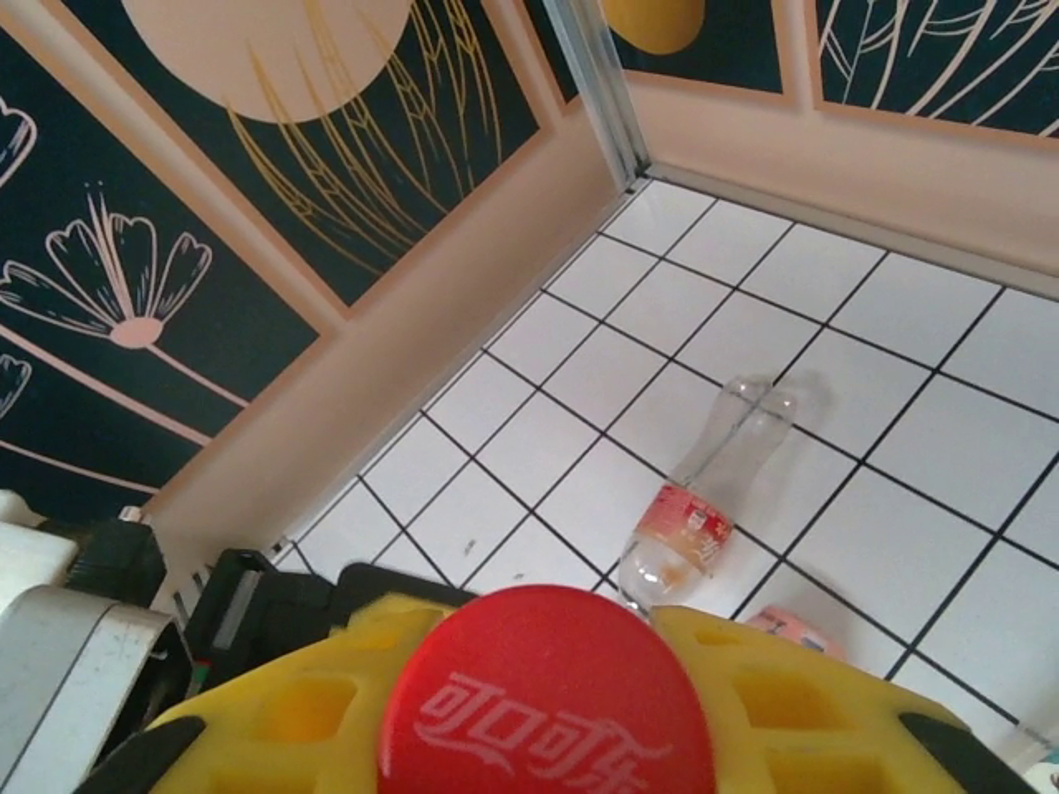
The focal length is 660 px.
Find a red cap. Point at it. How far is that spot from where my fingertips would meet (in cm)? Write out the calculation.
Where the fingertips would meet: pixel (543, 645), depth: about 9.3 cm
Red cap: pixel (541, 690), depth: about 6.9 cm
Forward = object depth - fingertip depth = 6.9 - 9.3 = -2.4 cm
Right of the fingertips: about -0.1 cm
Down from the fingertips: about -0.4 cm
Distance = sqrt(forward^2 + right^2 + down^2) = sqrt((-2.4)^2 + (-0.1)^2 + (-0.4)^2) = 2.4 cm
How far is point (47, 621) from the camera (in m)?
0.104
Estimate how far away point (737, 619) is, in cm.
48.3
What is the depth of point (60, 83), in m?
0.486
